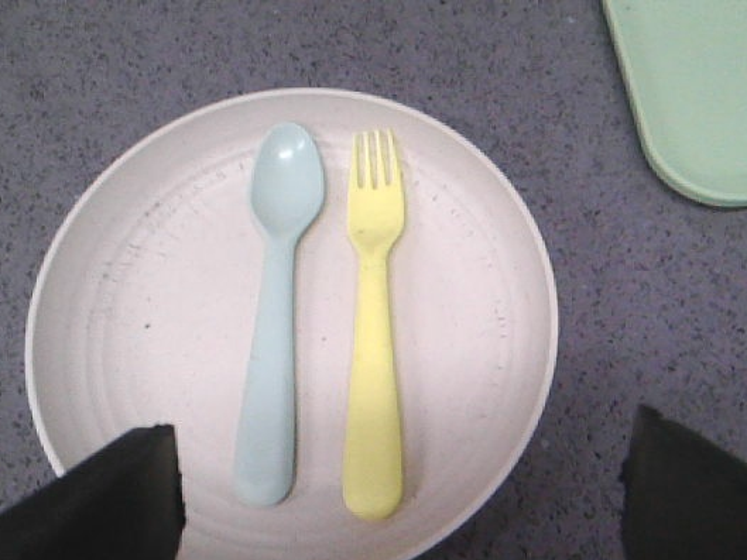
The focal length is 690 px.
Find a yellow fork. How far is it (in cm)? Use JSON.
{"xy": [373, 452], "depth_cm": 25.8}
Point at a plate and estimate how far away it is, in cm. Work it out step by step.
Pixel: (147, 289)
Endpoints: (106, 171), (485, 500)
Apparent span = √((485 - 106)² + (500 - 171)²) = 502 px
Physical span ≈ 19.9 cm
Distance = focal length × physical span / apparent span = 690 × 19.9 / 502 = 27.4 cm
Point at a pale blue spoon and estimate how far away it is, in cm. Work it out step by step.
Pixel: (288, 175)
Endpoints: (268, 503), (292, 123)
Apparent span = √((292 - 268)² + (503 - 123)²) = 381 px
Physical span ≈ 16.3 cm
Distance = focal length × physical span / apparent span = 690 × 16.3 / 381 = 29.5 cm
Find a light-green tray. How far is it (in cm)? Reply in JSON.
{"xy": [737, 83], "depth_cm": 32.9}
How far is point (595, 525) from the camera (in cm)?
26.2
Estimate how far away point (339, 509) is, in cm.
26.1
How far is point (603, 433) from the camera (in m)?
0.275
